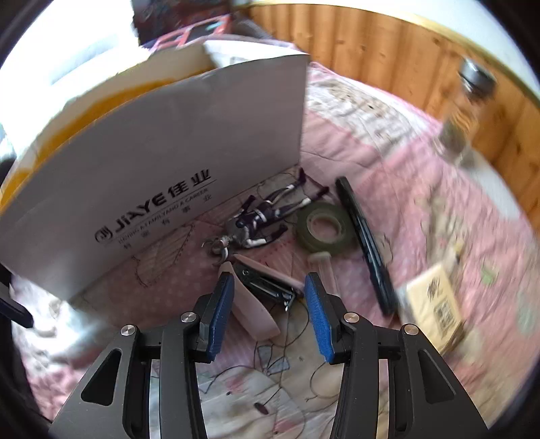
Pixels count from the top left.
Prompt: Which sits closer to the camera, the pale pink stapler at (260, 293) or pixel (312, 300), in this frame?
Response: Pixel (312, 300), it seems.

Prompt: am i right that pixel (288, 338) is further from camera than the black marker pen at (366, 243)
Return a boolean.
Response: false

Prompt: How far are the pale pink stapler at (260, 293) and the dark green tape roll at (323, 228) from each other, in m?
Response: I'd say 0.081 m.

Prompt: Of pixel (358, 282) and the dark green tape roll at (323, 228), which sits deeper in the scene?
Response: Looks like the dark green tape roll at (323, 228).

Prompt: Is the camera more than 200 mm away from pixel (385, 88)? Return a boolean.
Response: true

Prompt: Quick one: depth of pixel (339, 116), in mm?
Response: Around 303 mm.

